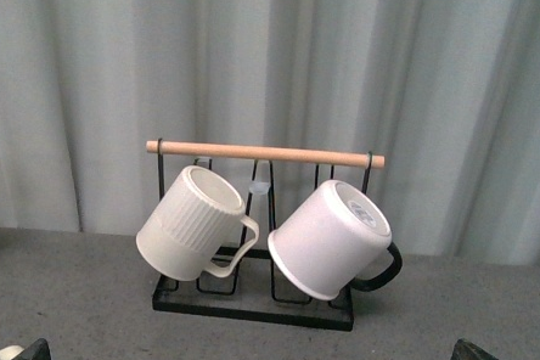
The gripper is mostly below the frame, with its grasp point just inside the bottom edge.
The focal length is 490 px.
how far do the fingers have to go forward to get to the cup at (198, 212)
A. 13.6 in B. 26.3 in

A. 13.6 in

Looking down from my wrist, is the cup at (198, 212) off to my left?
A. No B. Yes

B. Yes

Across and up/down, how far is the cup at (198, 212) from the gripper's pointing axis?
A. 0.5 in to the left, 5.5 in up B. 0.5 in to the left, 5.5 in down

B. 0.5 in to the left, 5.5 in down

